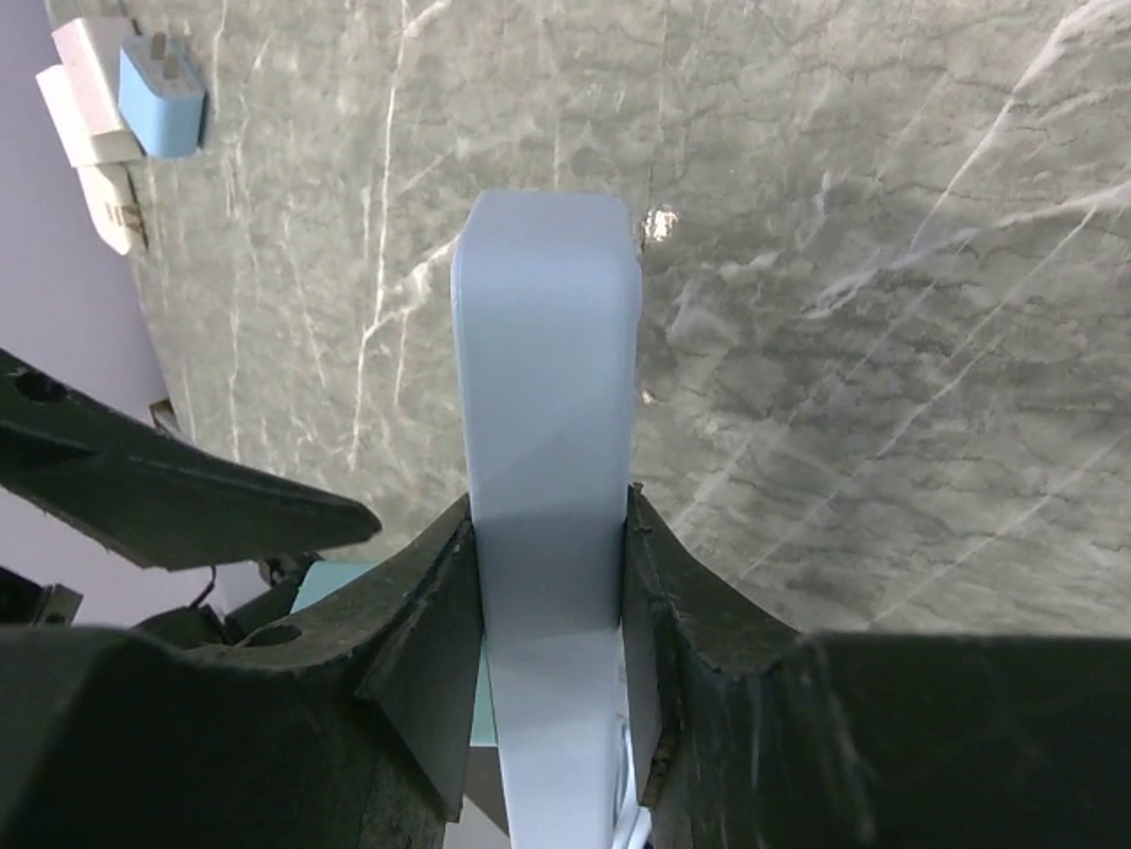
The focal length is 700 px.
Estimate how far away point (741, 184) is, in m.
0.18
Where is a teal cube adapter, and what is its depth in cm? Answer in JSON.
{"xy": [159, 80], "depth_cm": 34.9}
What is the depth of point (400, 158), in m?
0.28
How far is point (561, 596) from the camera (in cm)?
8.9
